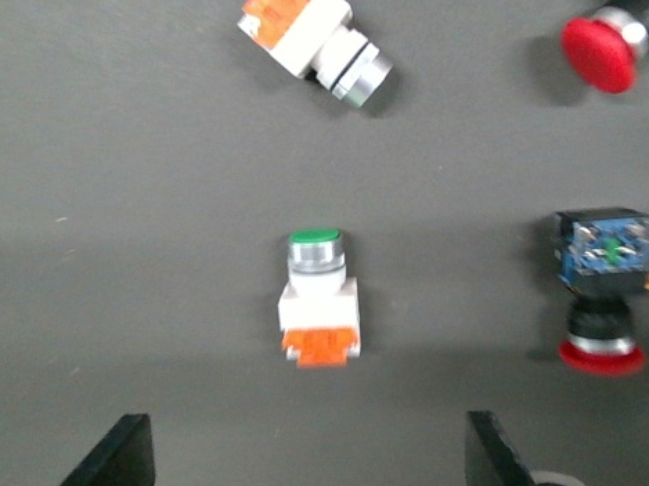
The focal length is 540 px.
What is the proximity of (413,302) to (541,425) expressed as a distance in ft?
0.337

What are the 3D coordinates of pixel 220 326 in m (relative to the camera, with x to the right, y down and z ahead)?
(-0.055, 0.044, 0.289)

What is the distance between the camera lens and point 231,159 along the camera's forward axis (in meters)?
0.265

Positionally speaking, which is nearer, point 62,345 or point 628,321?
point 628,321

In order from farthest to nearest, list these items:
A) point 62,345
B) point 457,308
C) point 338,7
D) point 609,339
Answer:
1. point 62,345
2. point 457,308
3. point 609,339
4. point 338,7

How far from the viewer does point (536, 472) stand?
0.298 m

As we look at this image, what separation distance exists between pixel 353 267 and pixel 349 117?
75mm

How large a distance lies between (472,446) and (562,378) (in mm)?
170

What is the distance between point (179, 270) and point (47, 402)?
115 mm

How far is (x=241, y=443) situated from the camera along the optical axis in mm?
307

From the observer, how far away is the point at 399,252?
0.271 meters

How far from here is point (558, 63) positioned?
242 millimetres

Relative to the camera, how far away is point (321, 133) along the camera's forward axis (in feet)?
0.849

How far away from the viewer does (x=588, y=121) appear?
248mm

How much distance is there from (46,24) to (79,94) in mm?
34

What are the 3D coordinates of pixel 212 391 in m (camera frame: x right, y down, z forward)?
(-0.062, 0.082, 0.299)

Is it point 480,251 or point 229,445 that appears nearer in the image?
point 480,251

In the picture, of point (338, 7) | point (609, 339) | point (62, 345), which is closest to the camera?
point (338, 7)

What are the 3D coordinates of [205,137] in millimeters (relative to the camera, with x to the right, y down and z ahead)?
(-58, -51, 263)

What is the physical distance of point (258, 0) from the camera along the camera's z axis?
22.0 cm

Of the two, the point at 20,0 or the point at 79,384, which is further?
the point at 79,384

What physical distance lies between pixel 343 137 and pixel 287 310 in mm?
87

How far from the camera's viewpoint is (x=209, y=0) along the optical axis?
247 mm
